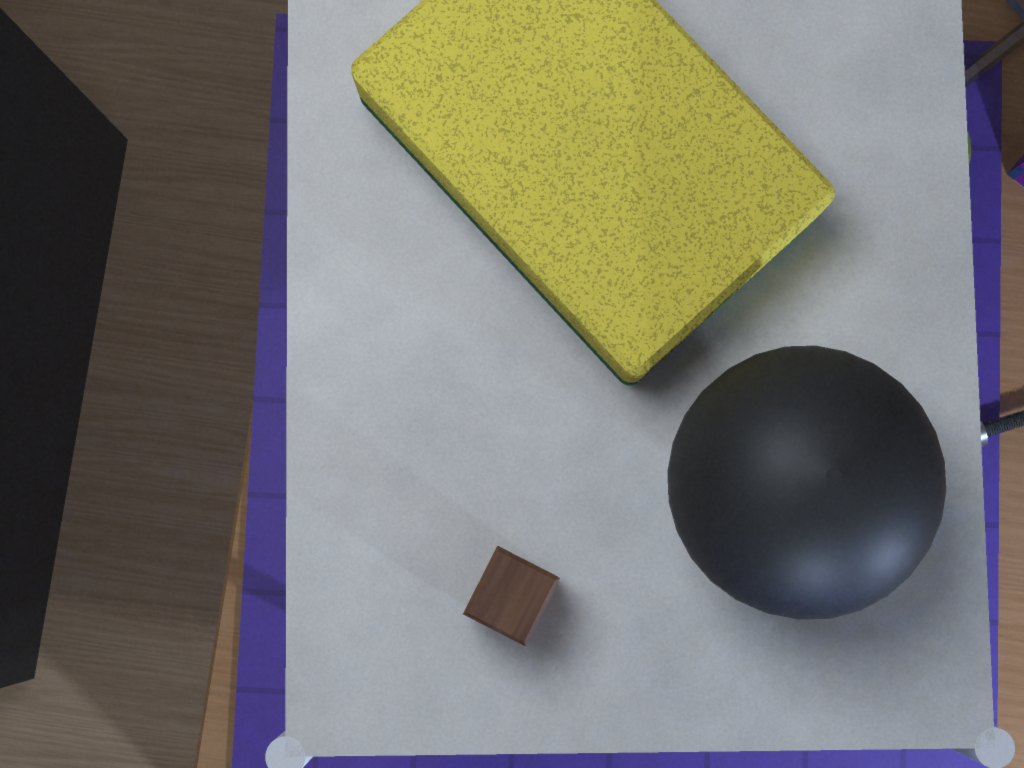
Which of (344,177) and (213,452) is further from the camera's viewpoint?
(213,452)

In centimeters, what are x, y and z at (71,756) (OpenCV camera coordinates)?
(-42.4, 35.8, 143.7)

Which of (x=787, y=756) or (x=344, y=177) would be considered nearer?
(x=344, y=177)

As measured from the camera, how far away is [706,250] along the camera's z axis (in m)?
0.38

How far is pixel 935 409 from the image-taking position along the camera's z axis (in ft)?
1.31

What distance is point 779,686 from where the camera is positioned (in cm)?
39.3

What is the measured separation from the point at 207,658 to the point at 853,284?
1149 mm

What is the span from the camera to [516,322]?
40.4cm

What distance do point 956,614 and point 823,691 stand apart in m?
0.04

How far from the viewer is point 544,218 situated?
379 millimetres

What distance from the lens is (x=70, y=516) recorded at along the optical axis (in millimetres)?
1461

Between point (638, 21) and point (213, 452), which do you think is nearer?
point (638, 21)

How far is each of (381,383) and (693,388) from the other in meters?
0.08

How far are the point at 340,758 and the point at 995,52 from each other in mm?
489

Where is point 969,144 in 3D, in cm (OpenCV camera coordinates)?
(22.3, -11.7, 72.8)

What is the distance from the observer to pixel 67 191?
1339 mm

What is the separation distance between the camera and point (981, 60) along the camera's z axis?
768mm
